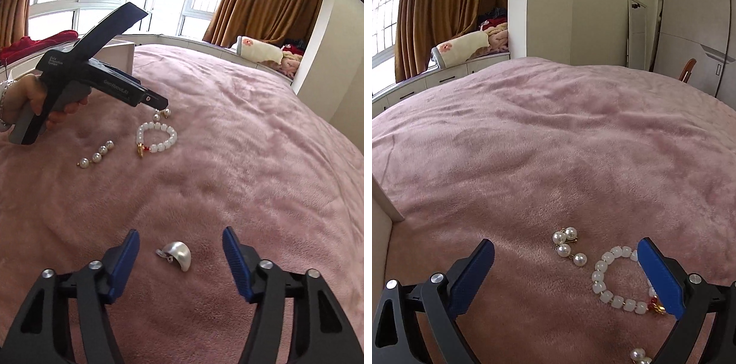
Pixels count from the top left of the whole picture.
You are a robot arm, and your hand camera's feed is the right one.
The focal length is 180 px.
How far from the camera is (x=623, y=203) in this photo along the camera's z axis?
177mm

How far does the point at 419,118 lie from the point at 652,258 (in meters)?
0.487

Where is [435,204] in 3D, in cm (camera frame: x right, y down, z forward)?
(-13.3, 2.3, 17.4)

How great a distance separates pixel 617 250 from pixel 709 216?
12.6 cm

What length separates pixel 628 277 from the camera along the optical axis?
5.14 inches

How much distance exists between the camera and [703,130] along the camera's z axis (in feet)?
0.757

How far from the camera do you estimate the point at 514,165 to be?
0.218m

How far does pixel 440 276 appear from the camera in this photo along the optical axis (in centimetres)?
6.9

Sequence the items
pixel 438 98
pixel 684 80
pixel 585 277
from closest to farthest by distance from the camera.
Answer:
pixel 585 277
pixel 438 98
pixel 684 80

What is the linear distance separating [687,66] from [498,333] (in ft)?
5.566

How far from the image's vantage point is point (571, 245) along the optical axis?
152 mm

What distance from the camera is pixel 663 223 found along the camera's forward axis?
158 mm

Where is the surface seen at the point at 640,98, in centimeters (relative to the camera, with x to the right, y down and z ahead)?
(15.8, -15.8, 29.0)

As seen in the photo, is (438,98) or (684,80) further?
(684,80)

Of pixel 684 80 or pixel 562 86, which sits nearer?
pixel 562 86

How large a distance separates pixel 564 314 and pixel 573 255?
0.169 ft

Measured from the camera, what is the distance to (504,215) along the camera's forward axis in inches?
6.67
